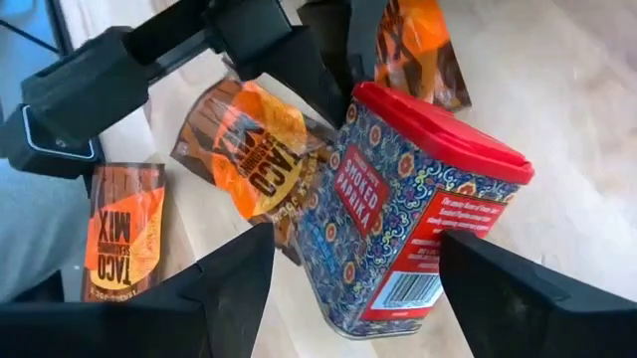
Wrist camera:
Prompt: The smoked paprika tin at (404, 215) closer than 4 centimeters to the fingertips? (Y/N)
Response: Y

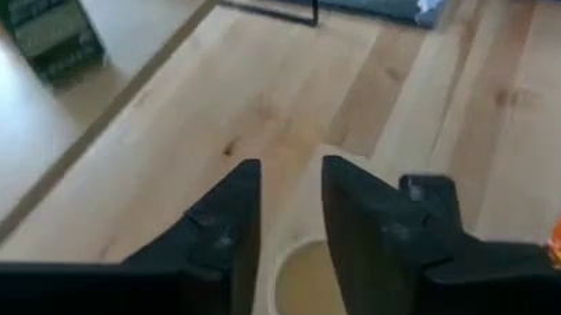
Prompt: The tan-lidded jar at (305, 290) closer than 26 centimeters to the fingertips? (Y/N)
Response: Y

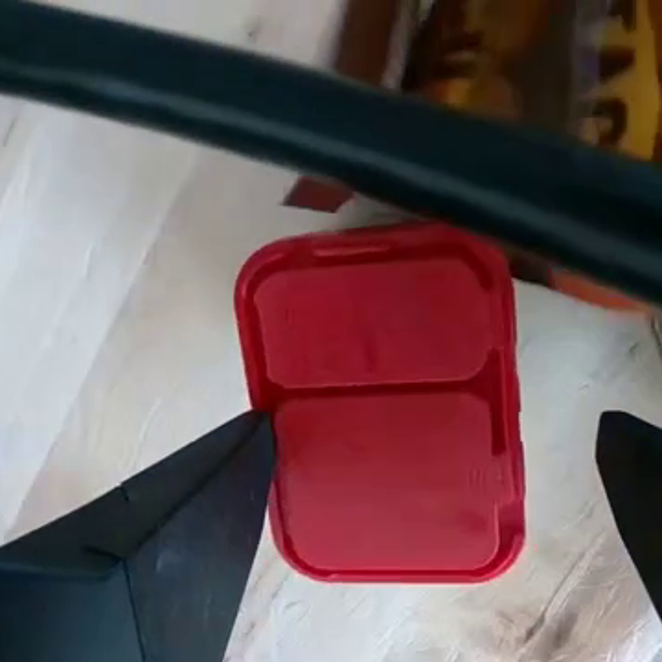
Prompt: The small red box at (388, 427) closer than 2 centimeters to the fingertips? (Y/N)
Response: Y

